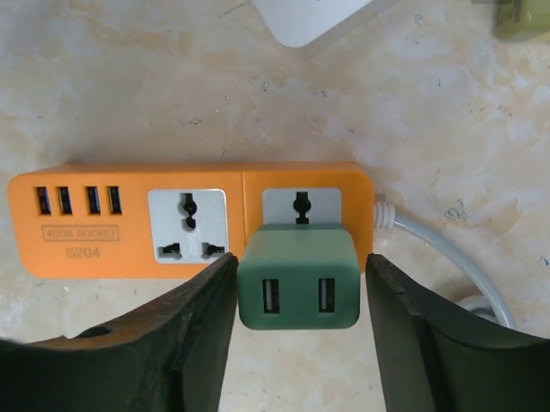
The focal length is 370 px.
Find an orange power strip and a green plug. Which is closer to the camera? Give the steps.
Orange power strip: pixel (115, 221), depth: about 16.1 cm
Green plug: pixel (297, 274), depth: about 11.8 cm
Depths: 11.8 < 16.1
Closer: green plug
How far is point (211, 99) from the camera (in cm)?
17.9
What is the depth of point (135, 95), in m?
0.18
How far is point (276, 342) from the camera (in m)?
0.21
